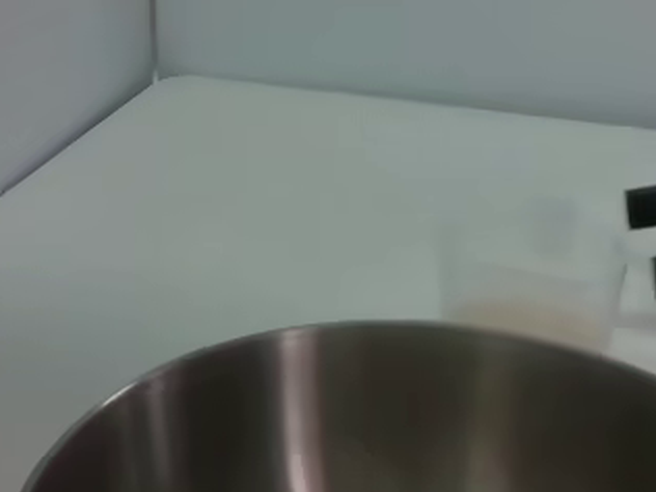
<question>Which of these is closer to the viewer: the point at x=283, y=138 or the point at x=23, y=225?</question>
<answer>The point at x=23, y=225</answer>
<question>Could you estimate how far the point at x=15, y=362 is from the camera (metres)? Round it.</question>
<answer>~0.56 metres</answer>
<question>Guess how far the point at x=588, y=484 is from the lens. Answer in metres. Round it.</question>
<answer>~0.42 metres</answer>
